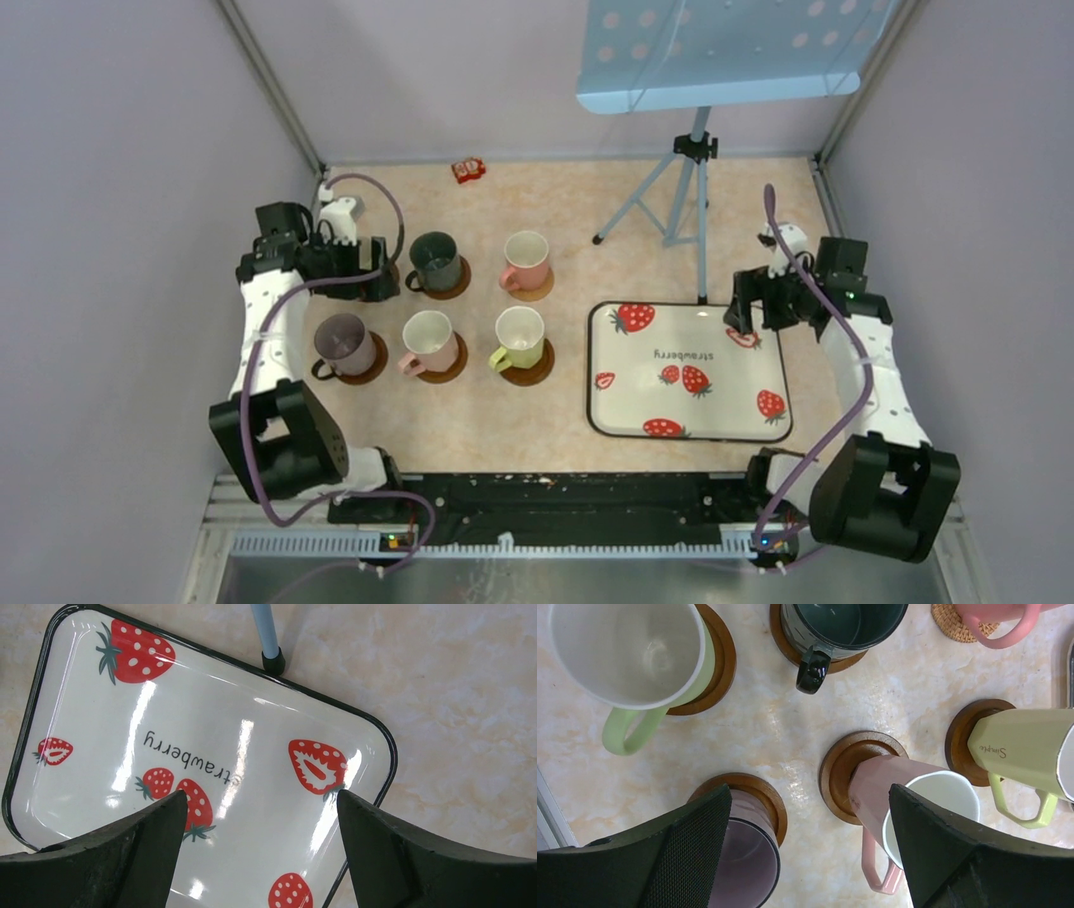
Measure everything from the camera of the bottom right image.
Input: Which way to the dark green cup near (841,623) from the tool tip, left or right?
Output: Right.
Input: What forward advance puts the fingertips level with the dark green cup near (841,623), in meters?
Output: 0.196 meters.
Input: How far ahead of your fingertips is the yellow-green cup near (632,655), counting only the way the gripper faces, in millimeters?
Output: 116 millimeters.
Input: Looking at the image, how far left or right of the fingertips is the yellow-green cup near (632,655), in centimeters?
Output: Left: 14.0 centimeters.
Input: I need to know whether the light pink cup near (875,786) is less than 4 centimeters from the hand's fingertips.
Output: No.
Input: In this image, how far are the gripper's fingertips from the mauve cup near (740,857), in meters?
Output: 0.185 meters.
